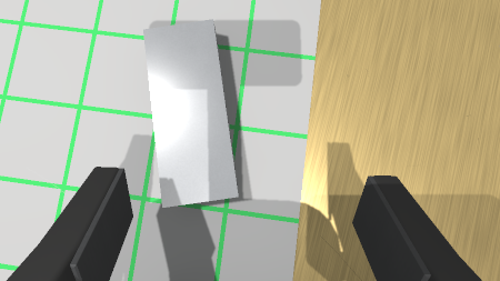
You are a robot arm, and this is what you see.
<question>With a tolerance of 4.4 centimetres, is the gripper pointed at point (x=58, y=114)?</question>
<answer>no</answer>
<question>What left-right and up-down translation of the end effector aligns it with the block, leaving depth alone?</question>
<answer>2.3 centimetres to the left and 1.3 centimetres up</answer>
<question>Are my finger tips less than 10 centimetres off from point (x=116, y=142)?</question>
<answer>yes</answer>
